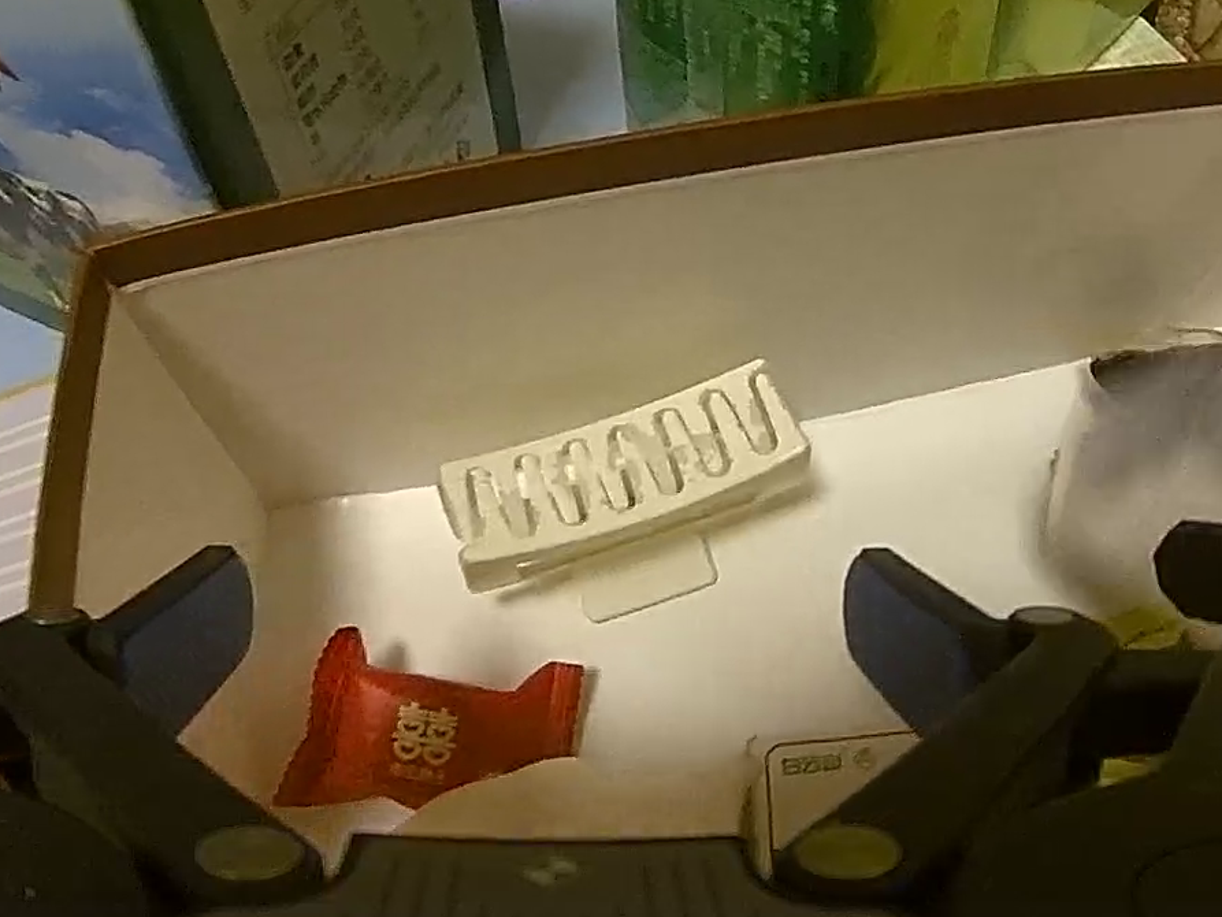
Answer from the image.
Operator: depth of the white ribbed clip
(Unit: inches) Round it. Leave out the unit.
Robot: 9
Operator: What is the Euclidean distance between the white ribbed clip @ column 626, row 483 and the red candy @ column 427, row 727 in inches? Round it. Leave out the unit.
Robot: 3
Operator: How long does the white ribbed clip measure from end to end in inches? Round it. Leave out the unit.
Robot: 3
Operator: 2.5 inches: is the white ribbed clip wider than that?
Robot: No.
